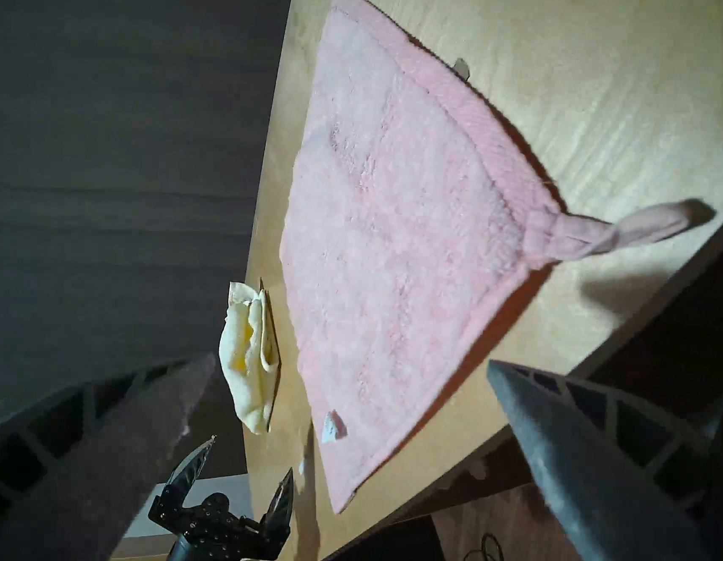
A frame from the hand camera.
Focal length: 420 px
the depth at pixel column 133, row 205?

51.8 inches

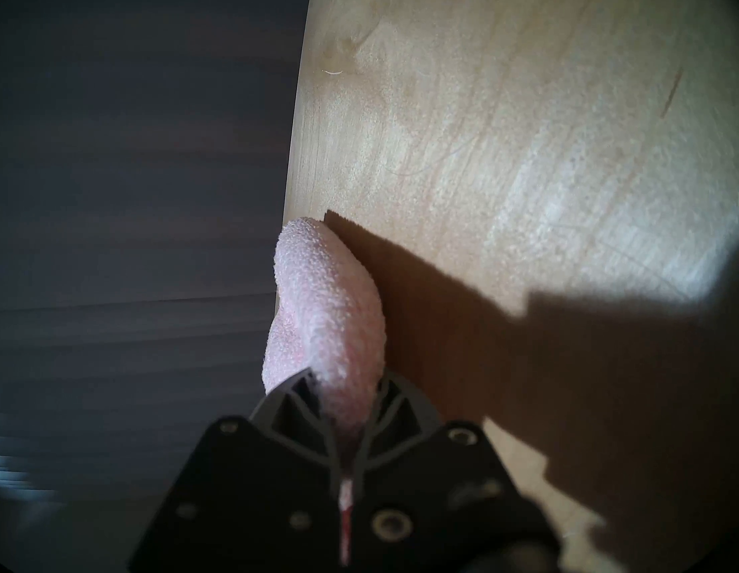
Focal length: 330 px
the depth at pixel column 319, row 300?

4.7 inches

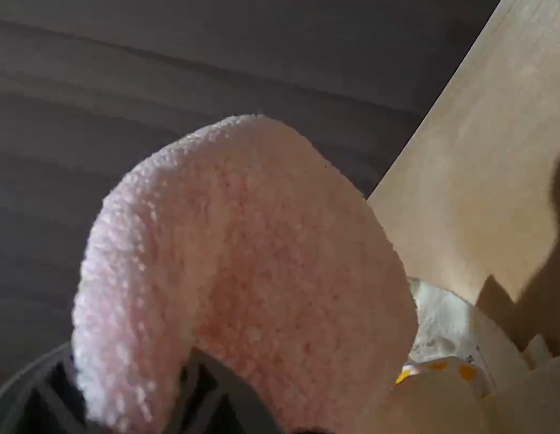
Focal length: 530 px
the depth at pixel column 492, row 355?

10.4 inches

